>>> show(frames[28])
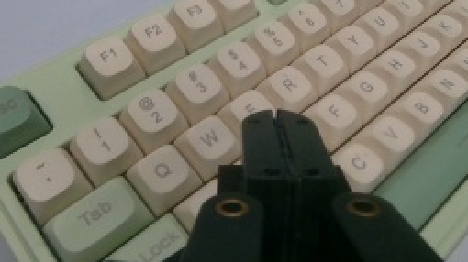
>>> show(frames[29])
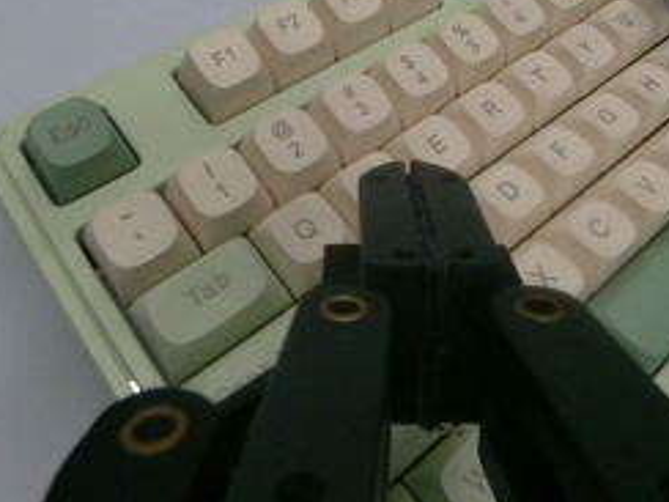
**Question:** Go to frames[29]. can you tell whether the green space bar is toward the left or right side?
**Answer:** right

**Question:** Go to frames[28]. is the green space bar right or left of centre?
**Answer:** right

